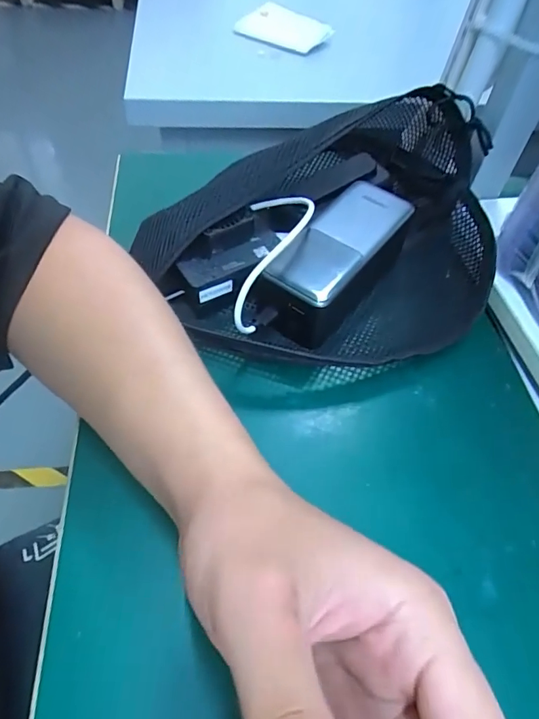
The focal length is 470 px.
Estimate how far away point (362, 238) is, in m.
0.304
